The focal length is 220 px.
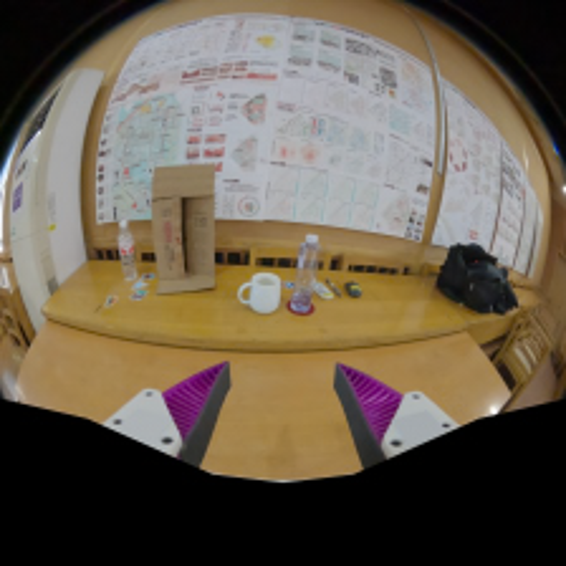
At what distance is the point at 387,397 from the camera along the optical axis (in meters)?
0.099

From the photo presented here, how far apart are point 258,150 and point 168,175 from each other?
365 millimetres

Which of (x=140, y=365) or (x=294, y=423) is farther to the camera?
(x=140, y=365)

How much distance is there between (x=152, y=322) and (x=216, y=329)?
7.45 inches

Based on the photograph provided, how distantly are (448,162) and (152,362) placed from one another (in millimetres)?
1541

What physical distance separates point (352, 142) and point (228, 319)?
0.832 metres

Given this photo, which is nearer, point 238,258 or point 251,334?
point 251,334

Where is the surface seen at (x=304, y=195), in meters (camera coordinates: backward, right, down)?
(-0.856, 0.087, -0.353)

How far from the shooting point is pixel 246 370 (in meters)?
0.513

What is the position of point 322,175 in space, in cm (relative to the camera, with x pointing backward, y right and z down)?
(-82.1, 15.9, -43.5)

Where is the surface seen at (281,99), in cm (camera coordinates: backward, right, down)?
(-64.7, -0.6, -72.1)

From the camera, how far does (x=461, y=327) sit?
70.5 cm

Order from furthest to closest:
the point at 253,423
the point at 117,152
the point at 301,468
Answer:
1. the point at 117,152
2. the point at 253,423
3. the point at 301,468

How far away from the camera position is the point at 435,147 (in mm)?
761

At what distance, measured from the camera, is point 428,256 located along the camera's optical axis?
108.0cm

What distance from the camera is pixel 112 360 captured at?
43.1 centimetres

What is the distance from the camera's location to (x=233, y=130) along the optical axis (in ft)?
2.267

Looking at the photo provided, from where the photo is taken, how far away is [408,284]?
0.967 m

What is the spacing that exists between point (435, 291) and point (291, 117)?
105.0cm

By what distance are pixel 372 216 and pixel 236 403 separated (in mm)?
913

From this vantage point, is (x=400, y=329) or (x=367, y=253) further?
(x=367, y=253)

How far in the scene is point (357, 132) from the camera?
73.4cm

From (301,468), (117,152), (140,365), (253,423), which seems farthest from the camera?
(117,152)
